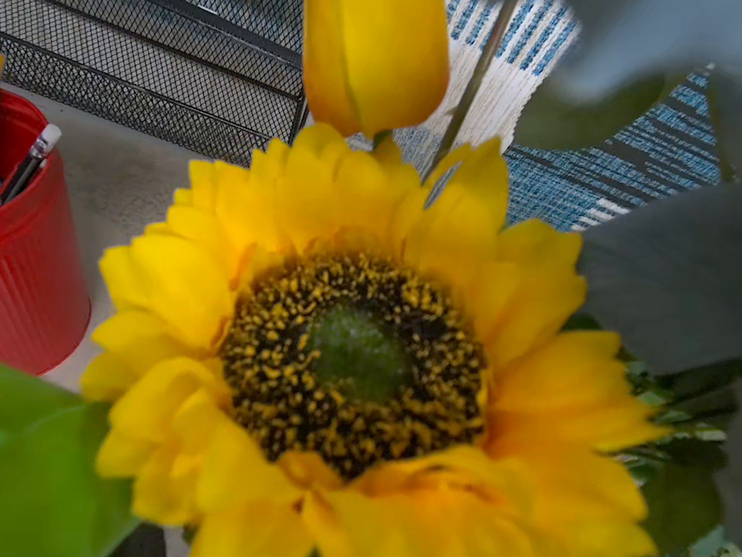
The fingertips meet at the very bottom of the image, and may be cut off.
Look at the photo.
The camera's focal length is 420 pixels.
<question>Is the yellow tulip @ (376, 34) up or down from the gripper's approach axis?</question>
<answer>Up.</answer>
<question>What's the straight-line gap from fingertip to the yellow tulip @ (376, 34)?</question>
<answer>10.0 cm.</answer>
